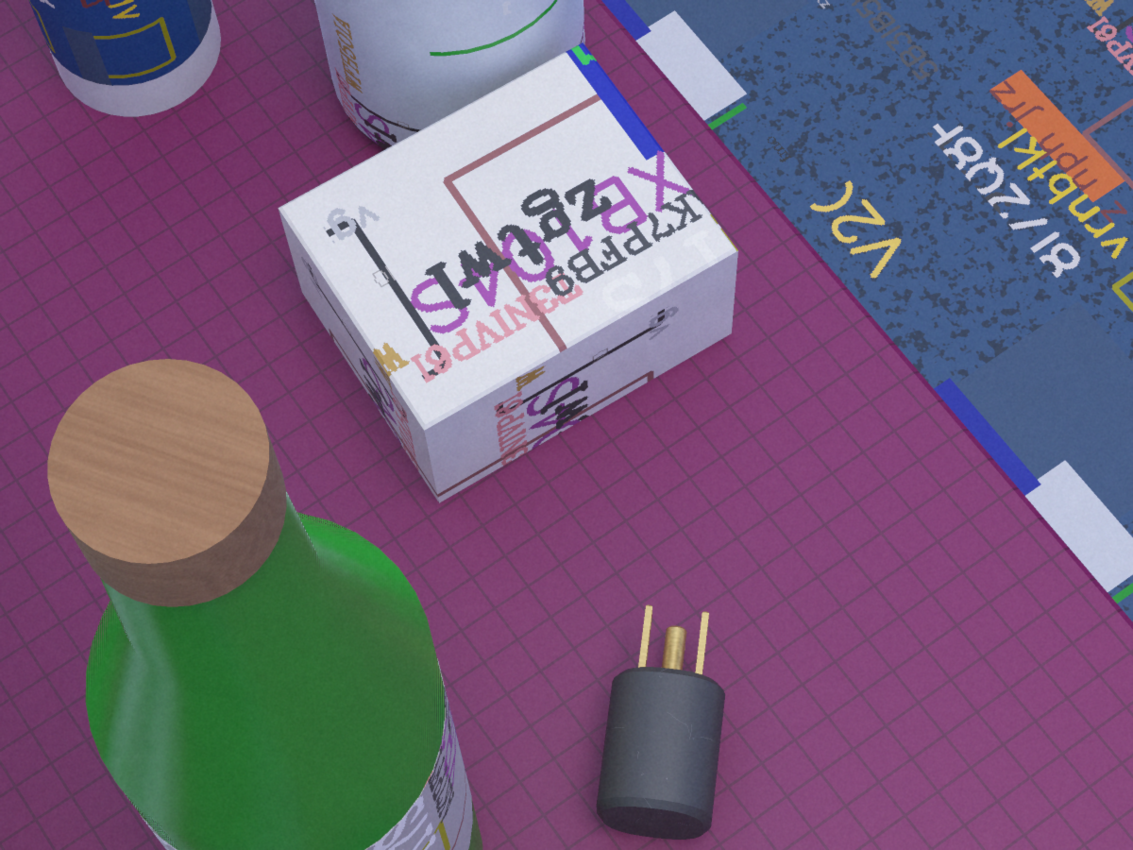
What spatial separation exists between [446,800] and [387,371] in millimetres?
122

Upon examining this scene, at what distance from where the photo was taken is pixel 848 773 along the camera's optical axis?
20.94 inches

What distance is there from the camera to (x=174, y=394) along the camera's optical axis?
320mm

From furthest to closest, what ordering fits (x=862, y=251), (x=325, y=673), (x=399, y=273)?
1. (x=862, y=251)
2. (x=399, y=273)
3. (x=325, y=673)

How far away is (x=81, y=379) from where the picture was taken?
57.8 centimetres

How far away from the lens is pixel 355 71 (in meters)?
0.570

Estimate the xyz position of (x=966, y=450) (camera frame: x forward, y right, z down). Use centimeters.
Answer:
(56.4, 9.6, 0.6)

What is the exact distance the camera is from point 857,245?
131.6 centimetres

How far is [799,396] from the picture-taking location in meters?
0.571

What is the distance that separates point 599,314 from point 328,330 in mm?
81

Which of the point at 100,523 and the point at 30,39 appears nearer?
the point at 100,523

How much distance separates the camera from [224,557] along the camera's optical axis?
0.316 metres

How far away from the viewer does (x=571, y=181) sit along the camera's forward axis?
546mm

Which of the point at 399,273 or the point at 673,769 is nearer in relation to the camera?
the point at 673,769

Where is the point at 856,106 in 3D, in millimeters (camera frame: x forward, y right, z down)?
(1352, 168, -184)

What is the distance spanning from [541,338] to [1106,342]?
0.816 meters

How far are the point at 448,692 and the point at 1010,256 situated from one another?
83.0 centimetres
